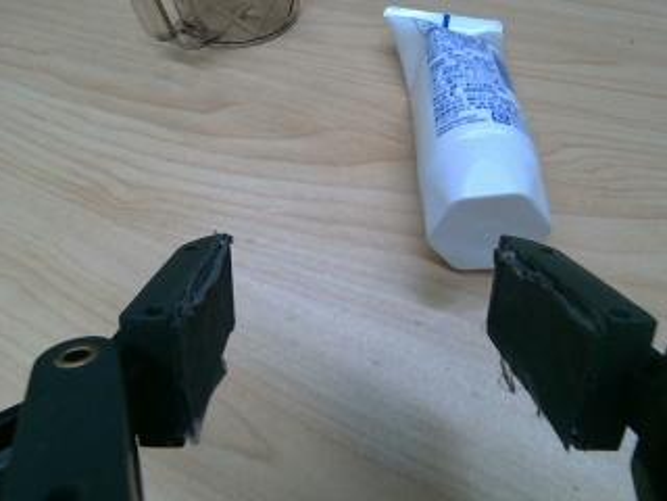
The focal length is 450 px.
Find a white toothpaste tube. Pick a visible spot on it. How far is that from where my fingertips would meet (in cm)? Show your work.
Where the fingertips would meet: at (359, 285), depth ≈ 11.2 cm
White toothpaste tube: at (472, 134), depth ≈ 14.1 cm
Ahead = object depth - fingertip depth = 14.1 - 11.2 = 2.9 cm
Right of the fingertips ≈ 3.7 cm
Down from the fingertips ≈ -4.5 cm
Distance = √(ahead² + right² + down²) = √(2.9² + 3.7² + (-4.5)²) = 6.5 cm
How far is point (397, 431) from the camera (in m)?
0.13
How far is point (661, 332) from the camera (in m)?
0.14
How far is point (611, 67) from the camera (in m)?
0.22
